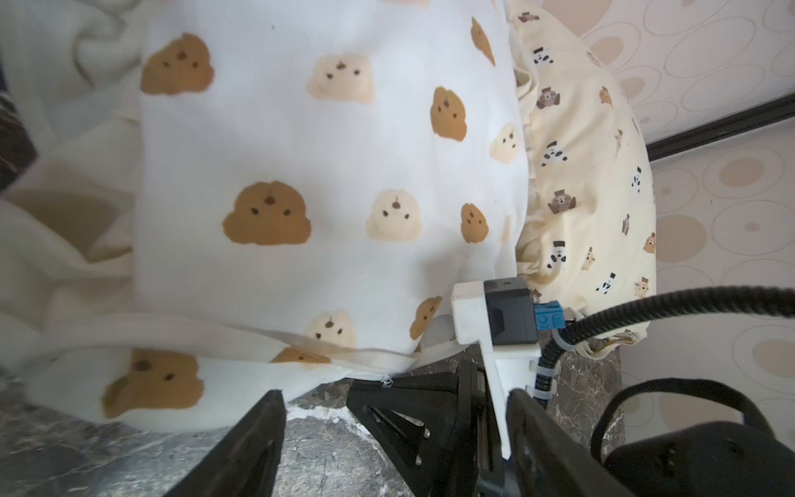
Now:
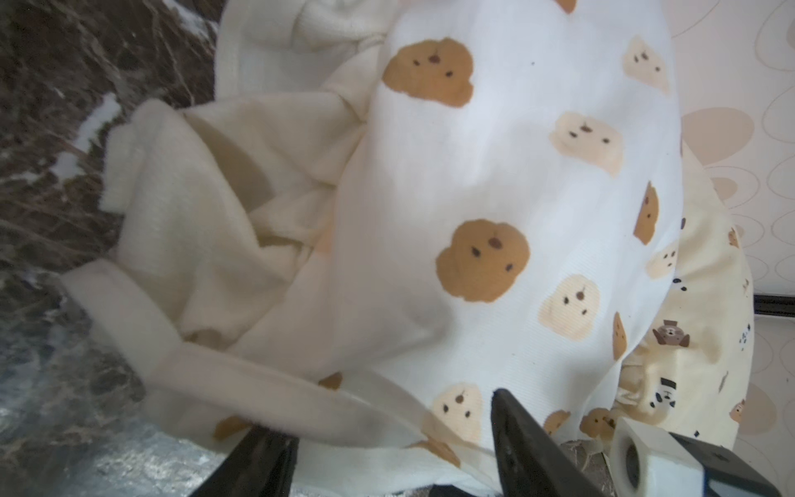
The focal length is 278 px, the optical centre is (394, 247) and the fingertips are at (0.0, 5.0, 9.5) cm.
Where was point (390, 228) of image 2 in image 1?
[177, 213]
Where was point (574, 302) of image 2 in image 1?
[393, 212]
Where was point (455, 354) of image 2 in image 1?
[306, 294]
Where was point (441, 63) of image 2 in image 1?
[187, 57]
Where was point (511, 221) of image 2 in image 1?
[281, 177]
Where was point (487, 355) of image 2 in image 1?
[338, 282]
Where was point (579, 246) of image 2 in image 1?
[376, 165]
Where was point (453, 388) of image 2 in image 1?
[319, 319]
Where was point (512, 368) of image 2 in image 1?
[367, 283]
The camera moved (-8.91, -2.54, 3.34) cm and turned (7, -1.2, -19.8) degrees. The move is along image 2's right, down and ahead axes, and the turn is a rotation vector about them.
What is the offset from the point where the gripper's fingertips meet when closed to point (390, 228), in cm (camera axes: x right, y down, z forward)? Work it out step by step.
In image 1: (177, 213)
Lens distortion: small
With the camera's turn undone = (177, 213) rotated by (-7, 1.2, 19.8) degrees = (208, 179)
Disparity in x = 208 - 390 = -182 px
Pixels from centre = 208 - 394 = -186 px
Depth = (focal length * move right - pixels from centre * move ahead) / disparity = (278 * (-8.91) - (-186) * 3.34) / (-182) = (-2476.98 - (-621.24)) / (-182) = -1855.74 / (-182) = 10.2 cm
Right of the camera = (x - centre x) * depth / focal length = (390 - 394) * 10.2 / 278 = -0.1 cm
Down from the camera = (y - centre y) * depth / focal length = (228 - 247) * 10.2 / 278 = -0.7 cm
Offset = (right, down, depth) - fingertips = (-0.1, -0.7, 10.2) - (0.0, 5.0, 9.5) = (-0.1, -5.7, 0.7) cm
Between the fingers? no
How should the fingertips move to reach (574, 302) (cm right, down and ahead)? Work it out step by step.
In image 1: (393, 212)
Lens distortion: small
With the camera's turn undone = (393, 212) rotated by (-7, 1.2, 19.8) degrees = (405, 248)
Disparity in x = 405 - 574 = -169 px
Pixels from centre = 405 - 394 = 11 px
Depth = (focal length * move right - pixels from centre * move ahead) / disparity = (278 * (-8.91) - 11 * 3.34) / (-169) = (-2476.98 - 36.74) / (-169) = -2513.72 / (-169) = 14.9 cm
Right of the camera ≈ 9.6 cm
Down from the camera ≈ 2.7 cm
Offset = (right, down, depth) - fingertips = (9.6, 2.7, 14.9) - (0.0, 5.0, 9.5) = (9.6, -2.3, 5.4) cm
Between the fingers? no
